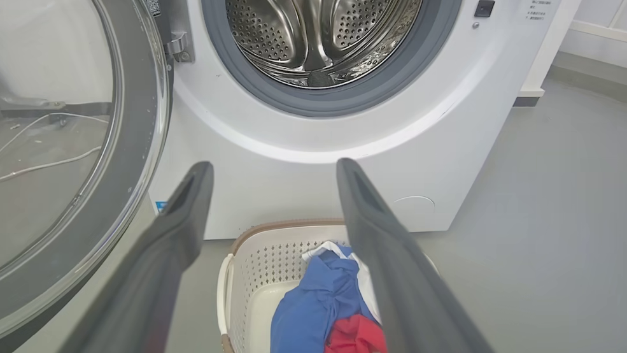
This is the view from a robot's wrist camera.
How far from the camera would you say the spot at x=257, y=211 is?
60.4cm

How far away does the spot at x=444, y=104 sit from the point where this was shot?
50.6cm

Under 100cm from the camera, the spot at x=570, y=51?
No

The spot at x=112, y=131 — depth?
29.7cm

